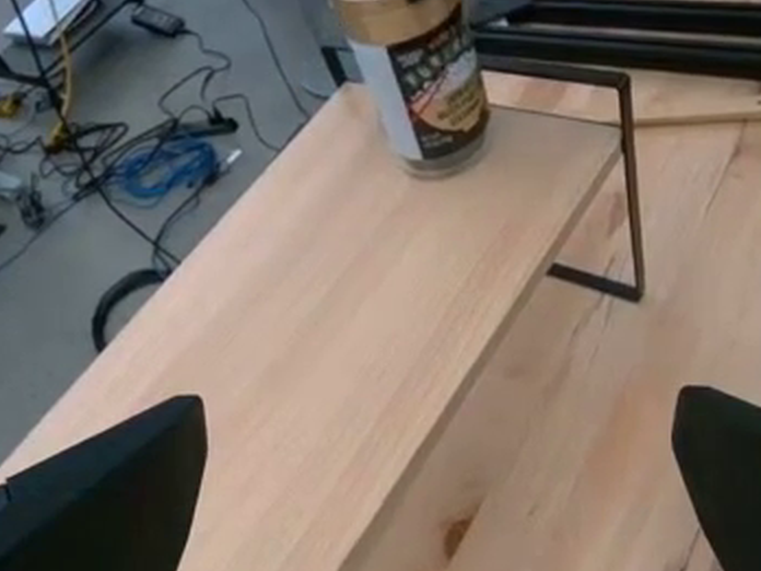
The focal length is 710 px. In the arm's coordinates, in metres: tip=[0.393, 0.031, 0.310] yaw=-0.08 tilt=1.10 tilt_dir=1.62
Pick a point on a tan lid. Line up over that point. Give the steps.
Tan lid: at (381, 20)
Where the gripper would land: below the image
Gap right in the image ≈ -0.023 m
Gap up in the image ≈ 0.249 m
Image right, in the arm's axes = (cos(yaw), sin(yaw)) = (cos(-0.08), sin(-0.08)) = (0.997, -0.080)
Image up, in the arm's axes = (-sin(yaw), cos(yaw)) = (0.080, 0.997)
Move = gap right × image right + gap up × image up = -0.023 × (0.997, -0.080) + 0.249 × (0.080, 0.997) = (-0.003, 0.250) m
Target = tip + move = (0.393, 0.031) + (-0.003, 0.250) = (0.390, 0.281) m
Length of the move = √((-0.003)² + 0.250²) = 0.250 m
Lined up to begin with (within 0.02 m)? 0.250 ≥ 0.02, so no
